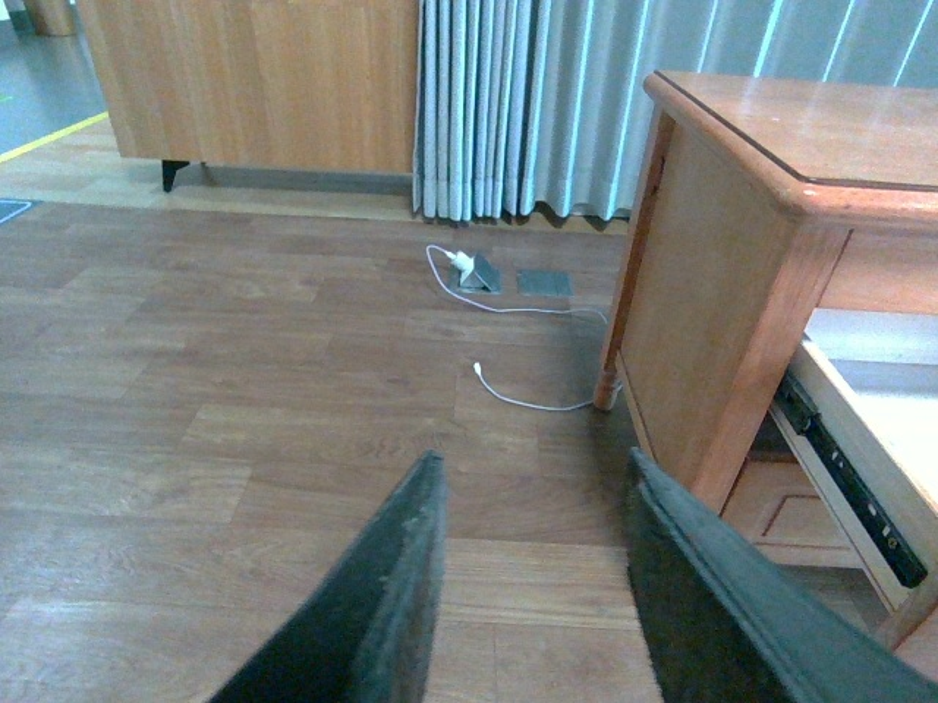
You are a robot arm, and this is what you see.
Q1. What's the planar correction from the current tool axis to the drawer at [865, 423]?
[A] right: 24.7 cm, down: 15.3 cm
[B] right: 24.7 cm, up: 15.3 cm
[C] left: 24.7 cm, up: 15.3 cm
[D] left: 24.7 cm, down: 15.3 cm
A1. [A]

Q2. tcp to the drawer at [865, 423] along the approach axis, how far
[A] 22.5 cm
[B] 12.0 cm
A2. [A]

